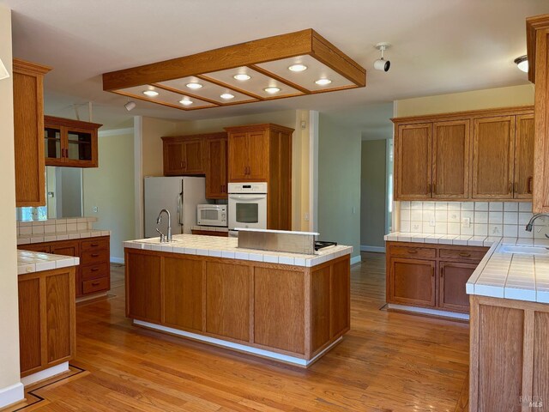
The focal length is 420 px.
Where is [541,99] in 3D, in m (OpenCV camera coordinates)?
(1.36, -0.54, 2.12)

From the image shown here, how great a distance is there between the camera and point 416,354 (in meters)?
3.44

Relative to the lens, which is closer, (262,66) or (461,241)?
(262,66)

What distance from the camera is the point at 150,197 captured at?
629cm

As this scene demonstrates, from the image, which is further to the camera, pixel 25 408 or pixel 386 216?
pixel 386 216

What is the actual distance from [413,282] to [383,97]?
84.8 inches

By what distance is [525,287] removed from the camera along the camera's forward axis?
6.52 ft

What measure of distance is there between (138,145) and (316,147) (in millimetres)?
2710

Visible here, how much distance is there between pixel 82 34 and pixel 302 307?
2.53 meters

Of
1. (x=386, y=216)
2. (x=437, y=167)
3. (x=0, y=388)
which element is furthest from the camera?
(x=386, y=216)

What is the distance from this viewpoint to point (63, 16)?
2672 millimetres

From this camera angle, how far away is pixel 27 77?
2.83 m

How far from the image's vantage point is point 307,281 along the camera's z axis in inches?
121

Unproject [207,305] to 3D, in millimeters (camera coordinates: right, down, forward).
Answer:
(-574, 852, 3566)

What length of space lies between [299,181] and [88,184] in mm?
4528

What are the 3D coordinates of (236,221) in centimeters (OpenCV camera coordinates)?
(-52, 20, 566)

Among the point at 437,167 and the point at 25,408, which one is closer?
the point at 25,408

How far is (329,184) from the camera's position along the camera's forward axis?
666 cm

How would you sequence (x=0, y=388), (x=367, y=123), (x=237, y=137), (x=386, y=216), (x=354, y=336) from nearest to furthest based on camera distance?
(x=0, y=388), (x=354, y=336), (x=237, y=137), (x=367, y=123), (x=386, y=216)

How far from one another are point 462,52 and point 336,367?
2674 mm

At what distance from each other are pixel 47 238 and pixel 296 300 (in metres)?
3.09

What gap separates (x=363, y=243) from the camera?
30.1ft

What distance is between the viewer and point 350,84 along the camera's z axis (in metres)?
3.68
